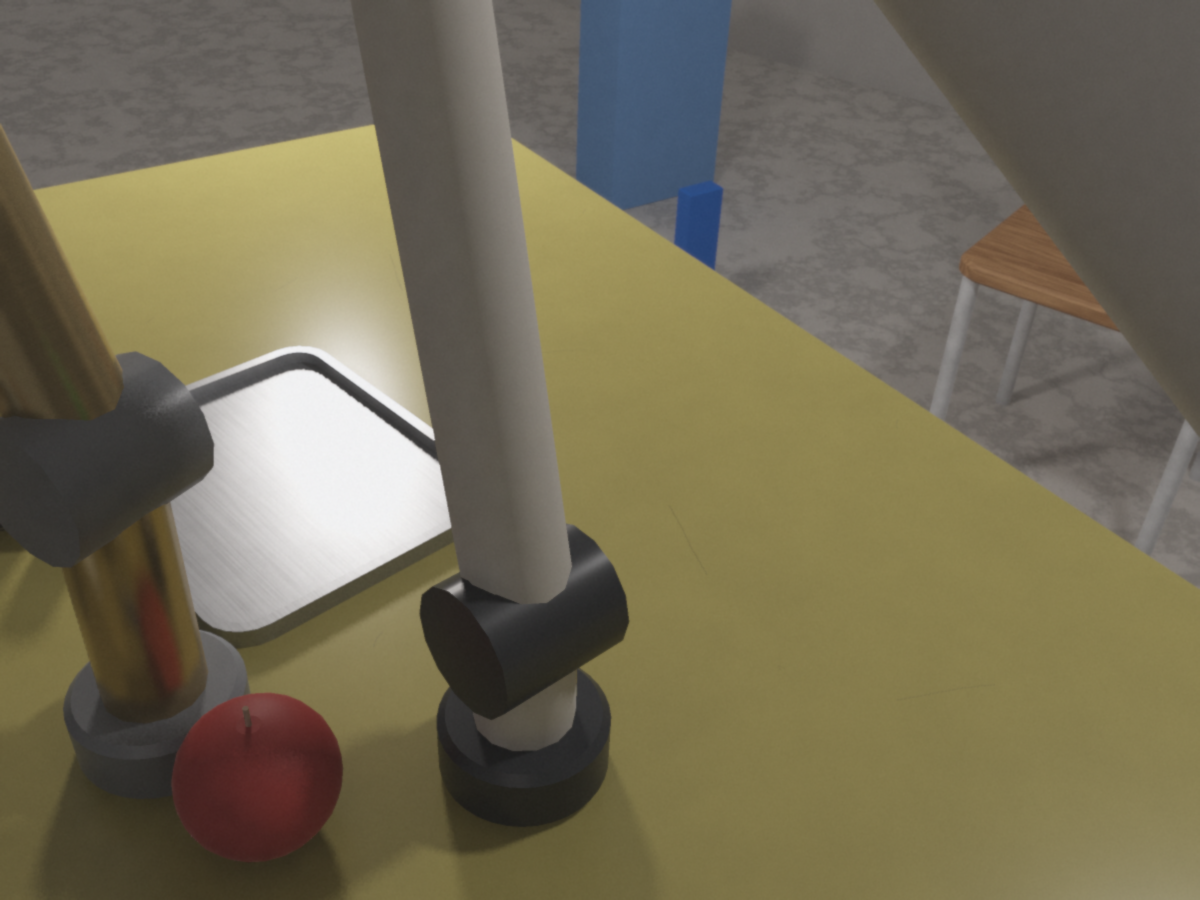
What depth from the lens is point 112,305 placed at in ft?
2.923

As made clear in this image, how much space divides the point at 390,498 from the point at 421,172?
34.3 cm

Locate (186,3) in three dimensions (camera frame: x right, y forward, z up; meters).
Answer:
(-1.503, 4.327, 1.623)

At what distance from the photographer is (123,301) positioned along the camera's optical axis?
0.896m

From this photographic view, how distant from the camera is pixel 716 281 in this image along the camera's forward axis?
0.958 metres

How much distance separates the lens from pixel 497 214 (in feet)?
1.356

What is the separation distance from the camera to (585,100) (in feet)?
9.726

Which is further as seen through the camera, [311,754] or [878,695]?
[878,695]

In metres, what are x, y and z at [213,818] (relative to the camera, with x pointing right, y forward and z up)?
(-0.155, 0.478, -0.148)

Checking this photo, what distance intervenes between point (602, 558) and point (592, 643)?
0.036 metres

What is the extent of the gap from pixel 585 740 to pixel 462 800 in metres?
0.062

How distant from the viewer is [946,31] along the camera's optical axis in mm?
141

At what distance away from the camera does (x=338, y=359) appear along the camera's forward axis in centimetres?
84.2

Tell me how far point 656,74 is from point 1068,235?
2.887 meters

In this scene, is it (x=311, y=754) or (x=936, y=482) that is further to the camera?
(x=936, y=482)

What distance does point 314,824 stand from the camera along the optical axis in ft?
1.629

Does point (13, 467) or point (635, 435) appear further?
point (635, 435)

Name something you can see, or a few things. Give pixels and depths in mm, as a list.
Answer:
- tray (303,495): 713 mm
